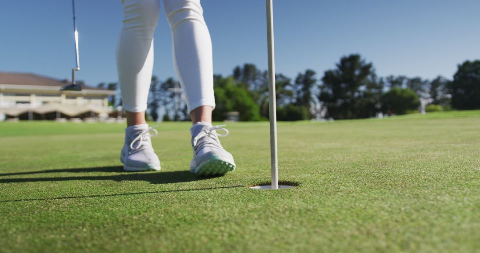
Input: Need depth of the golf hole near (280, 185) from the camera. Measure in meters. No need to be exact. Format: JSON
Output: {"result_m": 1.02}
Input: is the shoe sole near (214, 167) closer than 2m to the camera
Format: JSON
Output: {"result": true}
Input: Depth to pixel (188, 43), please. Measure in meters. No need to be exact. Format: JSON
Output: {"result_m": 1.25}
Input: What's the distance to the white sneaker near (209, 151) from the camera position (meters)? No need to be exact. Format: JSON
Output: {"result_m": 1.13}
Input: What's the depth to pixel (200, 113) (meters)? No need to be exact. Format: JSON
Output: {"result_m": 1.21}
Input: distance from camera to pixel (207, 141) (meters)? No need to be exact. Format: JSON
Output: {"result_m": 1.17}
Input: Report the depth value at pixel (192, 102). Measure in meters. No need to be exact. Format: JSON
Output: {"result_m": 1.22}
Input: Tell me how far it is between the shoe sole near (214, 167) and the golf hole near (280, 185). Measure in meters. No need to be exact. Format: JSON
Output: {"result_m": 0.17}
